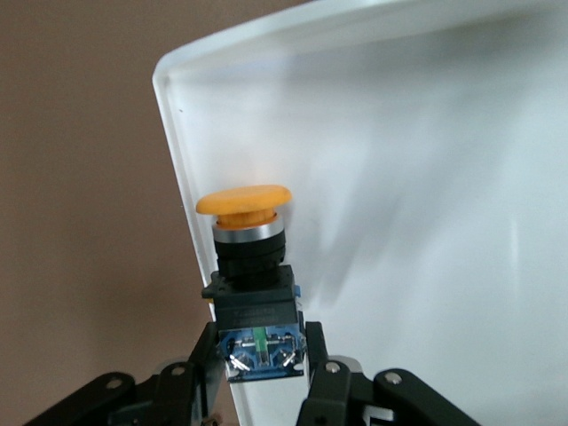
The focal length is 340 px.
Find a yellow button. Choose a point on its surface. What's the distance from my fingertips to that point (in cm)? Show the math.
Where the fingertips would meet: pixel (263, 339), depth: about 16.4 cm
Yellow button: pixel (241, 208), depth: about 13.7 cm
Forward = object depth - fingertip depth = 13.7 - 16.4 = -2.7 cm
Right of the fingertips: about -0.7 cm
Down from the fingertips: about -6.2 cm
Straight-line distance = sqrt(forward^2 + right^2 + down^2) = sqrt((-2.7)^2 + (-0.7)^2 + (-6.2)^2) = 6.8 cm
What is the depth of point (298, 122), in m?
0.195
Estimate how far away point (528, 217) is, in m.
0.199
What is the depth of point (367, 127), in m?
0.193
